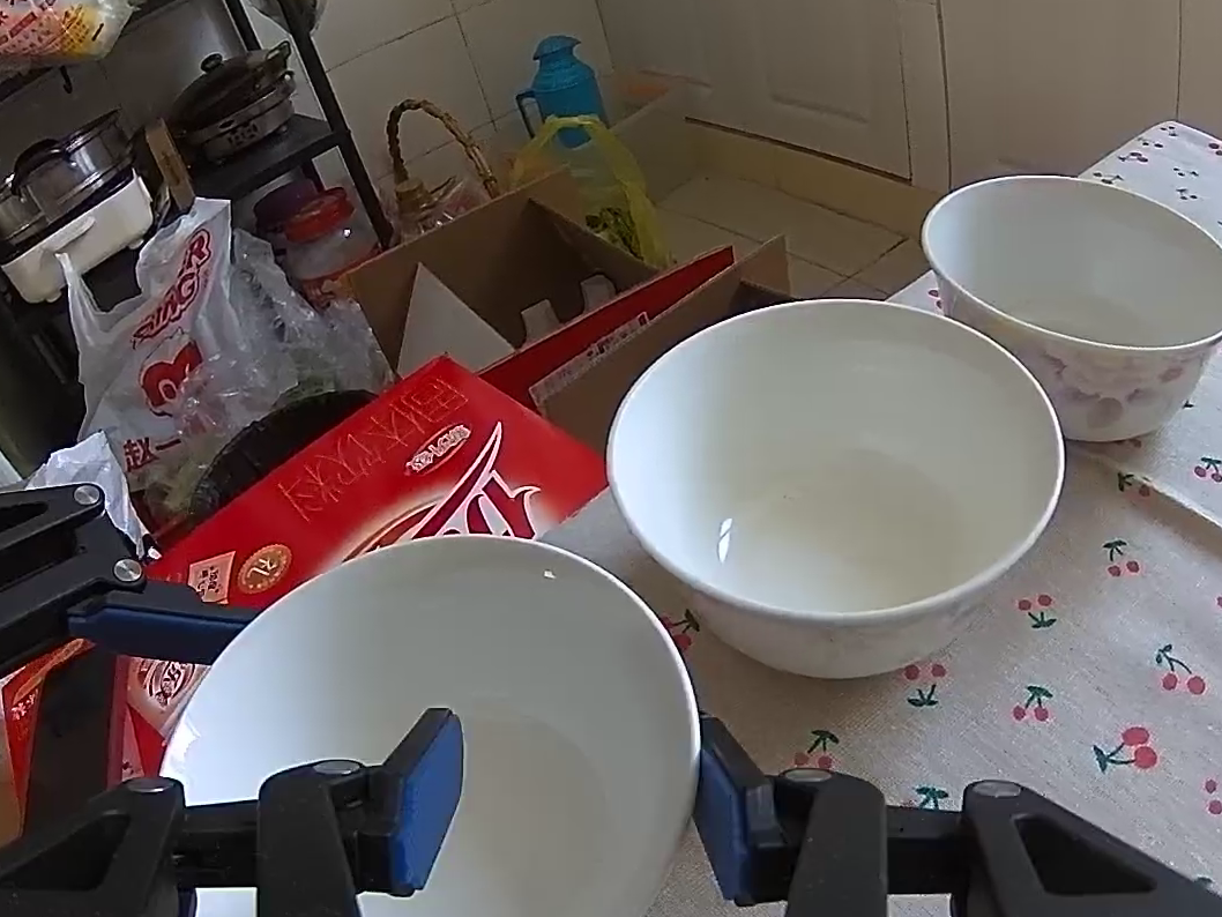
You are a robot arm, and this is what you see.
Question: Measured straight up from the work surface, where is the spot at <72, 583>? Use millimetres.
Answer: 88 millimetres.

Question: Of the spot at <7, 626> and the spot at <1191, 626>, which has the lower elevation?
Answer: The spot at <1191, 626>.

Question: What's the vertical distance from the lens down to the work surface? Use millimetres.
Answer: 194 millimetres.

